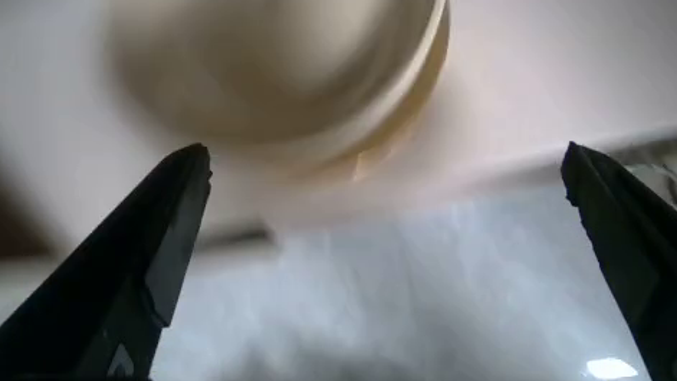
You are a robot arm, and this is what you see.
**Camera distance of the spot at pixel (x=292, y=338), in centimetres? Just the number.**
69.2

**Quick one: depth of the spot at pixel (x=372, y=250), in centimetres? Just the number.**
66.5

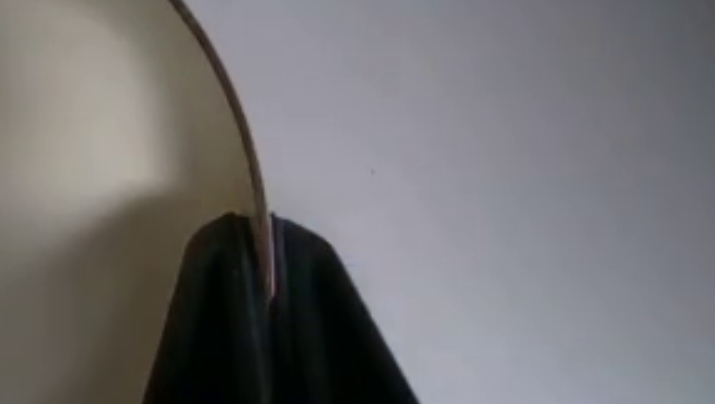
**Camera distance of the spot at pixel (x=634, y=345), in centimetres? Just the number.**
16.2

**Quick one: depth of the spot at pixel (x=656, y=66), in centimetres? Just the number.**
17.5

